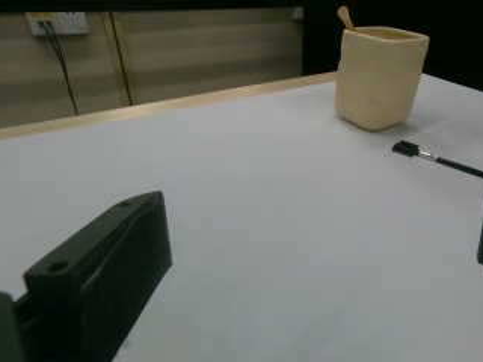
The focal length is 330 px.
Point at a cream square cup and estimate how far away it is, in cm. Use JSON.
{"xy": [384, 52], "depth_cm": 35.8}
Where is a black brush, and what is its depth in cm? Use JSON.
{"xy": [405, 147], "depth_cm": 37.8}
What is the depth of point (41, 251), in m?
0.225
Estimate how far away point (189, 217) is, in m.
0.262
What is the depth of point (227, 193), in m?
0.292
